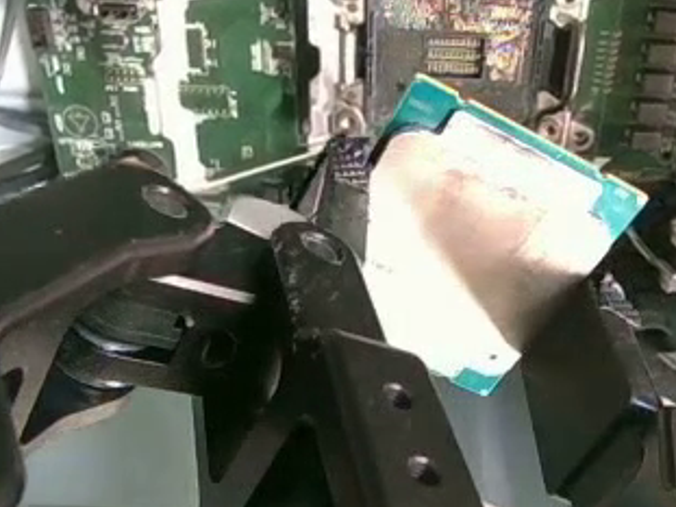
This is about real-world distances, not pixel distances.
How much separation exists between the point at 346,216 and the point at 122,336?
3.9cm

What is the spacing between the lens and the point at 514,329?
153 millimetres

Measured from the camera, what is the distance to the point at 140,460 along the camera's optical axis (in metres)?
0.26

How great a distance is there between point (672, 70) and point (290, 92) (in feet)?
0.43

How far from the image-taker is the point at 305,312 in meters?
0.10

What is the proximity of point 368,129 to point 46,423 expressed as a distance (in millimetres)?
223

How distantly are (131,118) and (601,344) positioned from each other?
0.23 m

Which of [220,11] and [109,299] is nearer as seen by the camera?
[109,299]

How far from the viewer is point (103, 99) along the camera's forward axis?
314mm

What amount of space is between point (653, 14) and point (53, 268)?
0.24 m

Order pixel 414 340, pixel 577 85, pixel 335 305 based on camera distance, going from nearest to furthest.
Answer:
pixel 335 305
pixel 414 340
pixel 577 85

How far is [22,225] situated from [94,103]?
236mm

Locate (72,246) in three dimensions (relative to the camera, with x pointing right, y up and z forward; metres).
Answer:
(-0.027, 0.001, 0.090)

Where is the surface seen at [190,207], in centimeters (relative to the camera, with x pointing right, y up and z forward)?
(-1.8, 0.5, 10.6)

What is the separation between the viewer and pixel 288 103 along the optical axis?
30.8 centimetres

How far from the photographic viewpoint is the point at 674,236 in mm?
302

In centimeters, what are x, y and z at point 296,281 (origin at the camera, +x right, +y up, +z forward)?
(-0.5, -0.3, 10.4)

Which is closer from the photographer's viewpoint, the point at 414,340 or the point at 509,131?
the point at 509,131

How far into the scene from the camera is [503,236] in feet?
0.47

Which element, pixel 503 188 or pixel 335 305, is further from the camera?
pixel 503 188

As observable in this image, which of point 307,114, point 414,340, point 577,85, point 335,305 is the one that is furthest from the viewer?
point 307,114

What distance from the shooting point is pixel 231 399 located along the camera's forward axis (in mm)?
108

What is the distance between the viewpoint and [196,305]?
105mm
